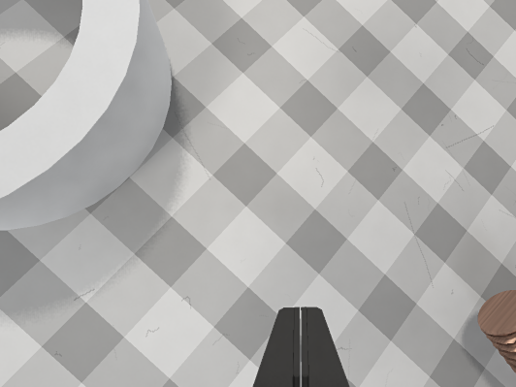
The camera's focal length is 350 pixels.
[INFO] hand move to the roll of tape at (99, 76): Left: 4.6 centimeters / up: 6.3 centimeters / forward: 0.0 centimeters.
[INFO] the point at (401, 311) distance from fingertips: 5.7 centimeters.
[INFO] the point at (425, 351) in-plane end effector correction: Right: 4.7 centimeters / down: 4.0 centimeters.
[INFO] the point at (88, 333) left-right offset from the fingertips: Left: 6.8 centimeters.
